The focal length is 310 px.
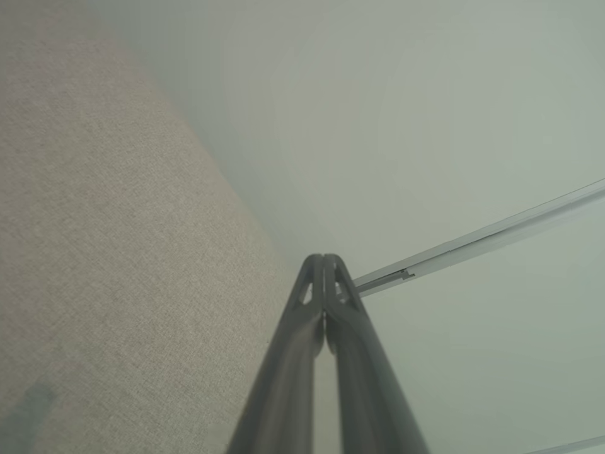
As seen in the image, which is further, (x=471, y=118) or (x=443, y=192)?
(x=443, y=192)

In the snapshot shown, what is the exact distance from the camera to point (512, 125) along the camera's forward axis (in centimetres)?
57.7

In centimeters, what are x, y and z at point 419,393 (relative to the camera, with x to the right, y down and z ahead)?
(39.0, 55.7, 96.5)

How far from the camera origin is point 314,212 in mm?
728

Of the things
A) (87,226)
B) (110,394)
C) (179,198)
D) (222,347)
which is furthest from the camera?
(179,198)

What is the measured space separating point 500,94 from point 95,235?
669 mm

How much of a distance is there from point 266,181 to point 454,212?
0.439m

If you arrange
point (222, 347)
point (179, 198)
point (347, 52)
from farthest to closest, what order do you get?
point (347, 52) > point (179, 198) > point (222, 347)

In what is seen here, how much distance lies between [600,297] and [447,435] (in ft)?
2.334

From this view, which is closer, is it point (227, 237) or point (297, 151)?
point (227, 237)

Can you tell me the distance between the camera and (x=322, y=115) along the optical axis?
626mm

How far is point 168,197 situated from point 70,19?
204 mm

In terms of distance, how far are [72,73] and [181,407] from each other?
0.290 m

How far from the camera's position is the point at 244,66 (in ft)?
1.976

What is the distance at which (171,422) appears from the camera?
0.200m

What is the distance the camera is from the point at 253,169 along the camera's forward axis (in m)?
0.695

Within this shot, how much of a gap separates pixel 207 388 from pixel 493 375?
100.6 centimetres

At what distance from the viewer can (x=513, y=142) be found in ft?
1.939

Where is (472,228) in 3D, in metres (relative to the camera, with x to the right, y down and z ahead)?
(0.406, 0.003, 0.698)

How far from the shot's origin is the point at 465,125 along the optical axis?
595 mm

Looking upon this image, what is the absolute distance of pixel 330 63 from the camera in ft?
1.906

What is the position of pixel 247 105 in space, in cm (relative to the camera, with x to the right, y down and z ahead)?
(-10.7, -24.3, 63.5)

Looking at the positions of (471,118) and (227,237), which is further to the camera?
(471,118)
